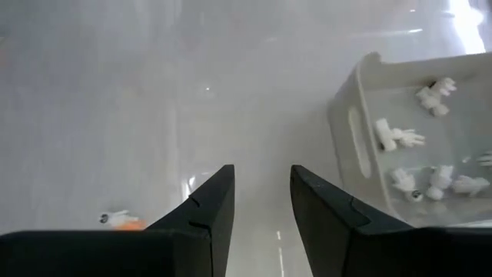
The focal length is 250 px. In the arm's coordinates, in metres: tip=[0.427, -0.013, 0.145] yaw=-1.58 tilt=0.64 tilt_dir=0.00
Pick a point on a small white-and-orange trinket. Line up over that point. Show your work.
Small white-and-orange trinket: at (119, 219)
Spot straight below the gripper: (255, 195)
Gap right in the image ≈ -0.125 m
Gap up in the image ≈ -0.023 m
Image right, in the arm's axes = (cos(yaw), sin(yaw)) = (cos(-1.58), sin(-1.58)) = (-0.009, -1.000)
Image up, in the arm's axes = (-sin(yaw), cos(yaw)) = (1.000, -0.009)
Move = gap right × image right + gap up × image up = -0.125 × (-0.009, -1.000) + (-0.023) × (1.000, -0.009) = (-0.022, 0.125) m
New position = tip + move = (0.427, -0.013) + (-0.022, 0.125) = (0.405, 0.112) m
Length of the move = √((-0.022)² + 0.125²) = 0.127 m
Already lined up (within 0.02 m)? 0.127 ≥ 0.02, so no
